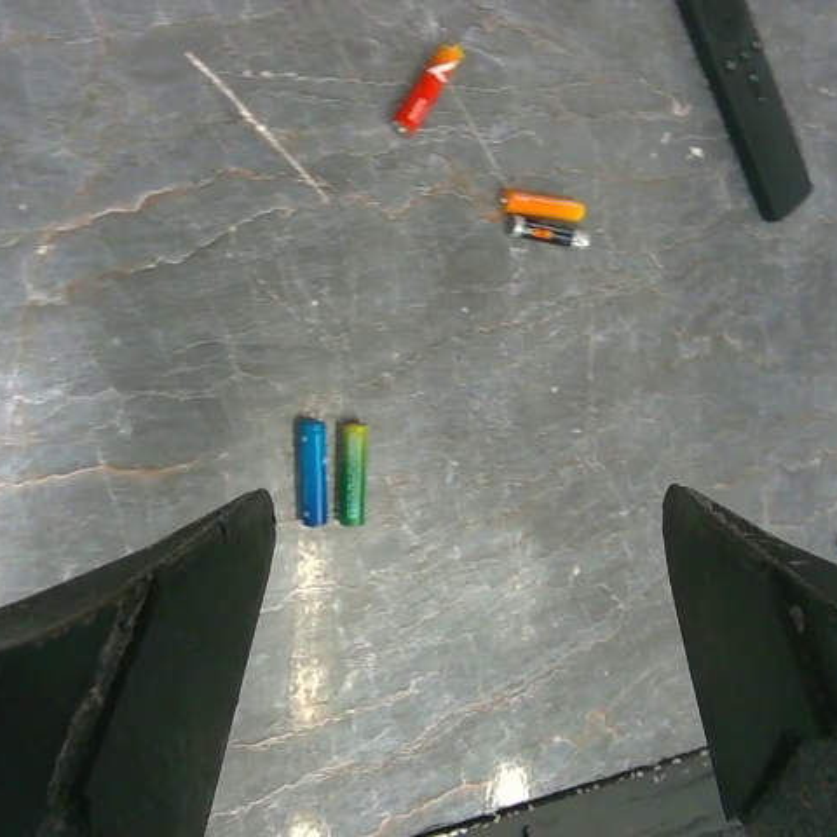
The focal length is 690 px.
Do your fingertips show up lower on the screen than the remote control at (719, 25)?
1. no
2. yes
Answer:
2. yes
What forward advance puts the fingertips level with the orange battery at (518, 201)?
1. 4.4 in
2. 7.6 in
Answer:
2. 7.6 in
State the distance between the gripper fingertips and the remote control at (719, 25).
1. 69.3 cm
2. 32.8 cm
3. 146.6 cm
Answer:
2. 32.8 cm
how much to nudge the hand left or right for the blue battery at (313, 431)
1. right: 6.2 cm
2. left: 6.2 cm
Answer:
2. left: 6.2 cm
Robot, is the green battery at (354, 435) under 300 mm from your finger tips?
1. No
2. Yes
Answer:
2. Yes
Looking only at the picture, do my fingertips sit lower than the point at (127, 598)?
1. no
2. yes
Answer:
1. no
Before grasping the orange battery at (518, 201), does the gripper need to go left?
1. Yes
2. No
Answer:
2. No
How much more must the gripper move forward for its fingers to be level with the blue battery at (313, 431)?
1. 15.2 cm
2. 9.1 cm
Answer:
2. 9.1 cm
